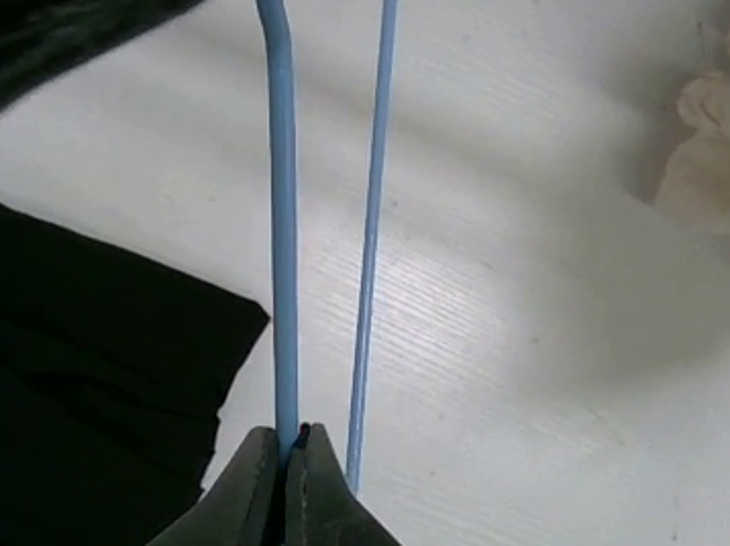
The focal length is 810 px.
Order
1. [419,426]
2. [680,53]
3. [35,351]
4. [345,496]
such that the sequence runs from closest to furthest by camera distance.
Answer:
[345,496] < [35,351] < [419,426] < [680,53]

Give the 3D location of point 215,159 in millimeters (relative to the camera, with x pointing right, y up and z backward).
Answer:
(-77, 57, -415)

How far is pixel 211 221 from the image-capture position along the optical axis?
1.339 feet

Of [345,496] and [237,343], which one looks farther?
[237,343]

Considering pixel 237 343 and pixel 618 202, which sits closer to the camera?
pixel 237 343

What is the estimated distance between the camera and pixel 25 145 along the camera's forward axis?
400 millimetres

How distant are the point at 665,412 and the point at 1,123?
373mm

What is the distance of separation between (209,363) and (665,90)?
0.296m

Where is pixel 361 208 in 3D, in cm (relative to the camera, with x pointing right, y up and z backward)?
(-0.2, 3.3, -42.3)

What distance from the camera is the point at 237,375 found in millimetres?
392

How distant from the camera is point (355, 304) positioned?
0.412 metres

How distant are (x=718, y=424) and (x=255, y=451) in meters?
0.374

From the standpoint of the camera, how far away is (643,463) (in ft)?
1.377

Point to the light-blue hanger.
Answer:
(280, 210)

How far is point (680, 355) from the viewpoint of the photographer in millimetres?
436

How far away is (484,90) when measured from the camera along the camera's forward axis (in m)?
0.449

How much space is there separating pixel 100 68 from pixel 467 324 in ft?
0.754

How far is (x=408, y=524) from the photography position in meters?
0.393
